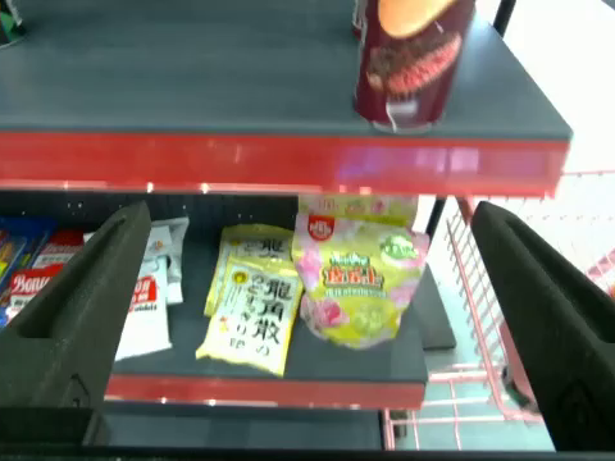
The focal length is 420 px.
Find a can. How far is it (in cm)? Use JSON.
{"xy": [415, 30], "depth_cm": 24.2}
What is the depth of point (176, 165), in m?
0.304
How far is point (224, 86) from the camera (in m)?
0.340
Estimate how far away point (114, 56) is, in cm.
39.0
